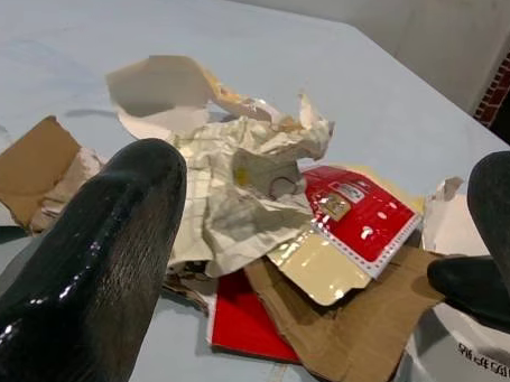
* **the cardboard at pixel (x=31, y=166) estimated length:** 2 inches
* **measured depth of the cardboard at pixel (x=31, y=166):** 9 inches
